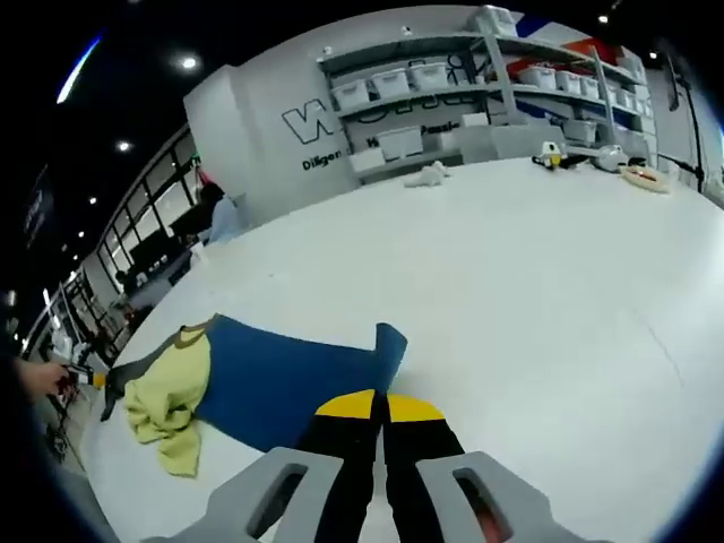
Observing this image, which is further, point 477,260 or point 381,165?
point 381,165

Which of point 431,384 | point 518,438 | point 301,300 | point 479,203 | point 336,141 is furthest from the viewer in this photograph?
point 336,141

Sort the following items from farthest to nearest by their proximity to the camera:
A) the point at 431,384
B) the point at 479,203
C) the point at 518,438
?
the point at 479,203
the point at 431,384
the point at 518,438

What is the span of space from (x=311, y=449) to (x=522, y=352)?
0.583ft

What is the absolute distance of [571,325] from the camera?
0.165 meters

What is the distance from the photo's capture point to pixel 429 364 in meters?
0.192

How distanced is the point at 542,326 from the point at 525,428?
0.099m

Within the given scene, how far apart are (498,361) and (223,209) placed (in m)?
2.385

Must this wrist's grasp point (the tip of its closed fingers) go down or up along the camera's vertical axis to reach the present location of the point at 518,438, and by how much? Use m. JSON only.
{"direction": "down", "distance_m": 0.048}

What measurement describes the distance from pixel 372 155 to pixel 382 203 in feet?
4.675

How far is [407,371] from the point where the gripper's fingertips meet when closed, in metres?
0.071

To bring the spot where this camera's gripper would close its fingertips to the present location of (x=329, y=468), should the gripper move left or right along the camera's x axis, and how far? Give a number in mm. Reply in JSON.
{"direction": "left", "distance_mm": 24}

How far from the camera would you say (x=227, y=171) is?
2065mm

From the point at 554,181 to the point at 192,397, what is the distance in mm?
871

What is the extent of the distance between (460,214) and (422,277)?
210 millimetres

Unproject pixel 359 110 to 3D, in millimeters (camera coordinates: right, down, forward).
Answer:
(-129, -1360, 1528)

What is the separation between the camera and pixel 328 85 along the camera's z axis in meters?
1.805

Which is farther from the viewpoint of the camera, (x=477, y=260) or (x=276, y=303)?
(x=276, y=303)

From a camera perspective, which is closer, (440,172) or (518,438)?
(518,438)

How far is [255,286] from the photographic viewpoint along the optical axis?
1.442 ft

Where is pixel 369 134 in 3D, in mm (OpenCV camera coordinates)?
(-64, -1549, 2147)

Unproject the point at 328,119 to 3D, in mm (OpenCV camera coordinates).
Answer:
(-491, -1719, 2057)

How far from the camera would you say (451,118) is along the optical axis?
2005mm

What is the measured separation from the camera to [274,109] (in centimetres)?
193.4

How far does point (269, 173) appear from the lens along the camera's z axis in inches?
89.85

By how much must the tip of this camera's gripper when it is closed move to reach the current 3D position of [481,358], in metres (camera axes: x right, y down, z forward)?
(0.077, 0.007, 0.053)

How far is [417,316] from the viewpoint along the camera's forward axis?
246 millimetres
